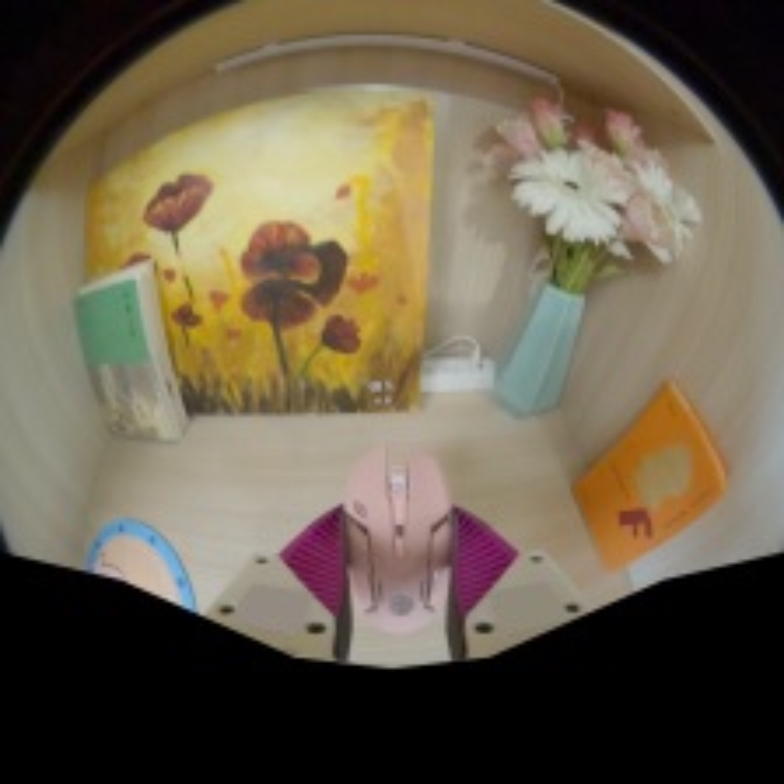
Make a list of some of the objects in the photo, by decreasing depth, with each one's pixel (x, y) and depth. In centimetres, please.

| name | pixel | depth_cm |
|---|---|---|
| white power strip | [439, 372] | 43.9 |
| teal vase | [533, 369] | 34.5 |
| poppy flower painting | [288, 239] | 27.6 |
| white flower | [561, 187] | 19.3 |

